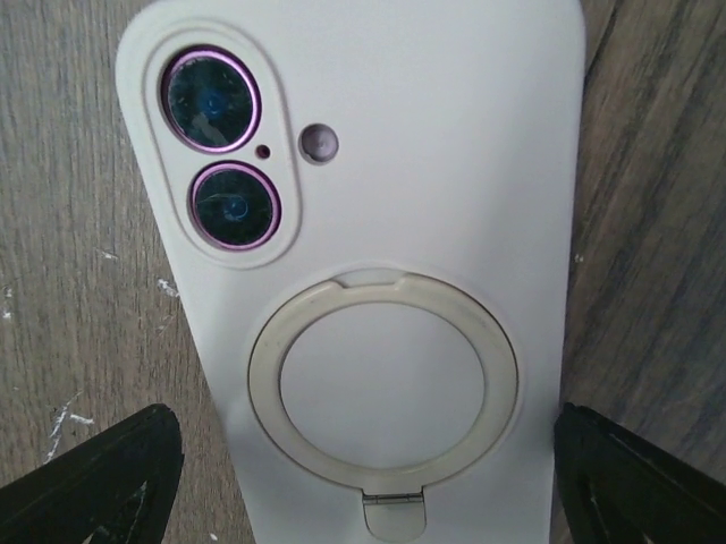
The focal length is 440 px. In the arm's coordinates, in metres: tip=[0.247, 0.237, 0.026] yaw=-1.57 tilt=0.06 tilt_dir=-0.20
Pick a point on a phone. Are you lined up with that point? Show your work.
Phone: pixel (356, 164)
Spot straight below the gripper: (368, 423)
Gap right in the picture ~ -0.003 m
Gap up in the picture ~ 0.056 m
Picture right, in the arm's axes = (cos(yaw), sin(yaw)) = (cos(-1.57), sin(-1.57)) = (0.001, -1.000)
Picture up, in the arm's axes = (-sin(yaw), cos(yaw)) = (1.000, 0.001)
Move = gap right * picture right + gap up * picture up = -0.003 * (0.001, -1.000) + 0.056 * (1.000, 0.001) = (0.056, 0.003) m
Goal = tip + move = (0.247, 0.237) + (0.056, 0.003) = (0.303, 0.240) m
Distance to move = sqrt(0.056**2 + 0.003**2) = 0.056 m
Lined up (within 0.02 m)? 0.056 >= 0.02, so no
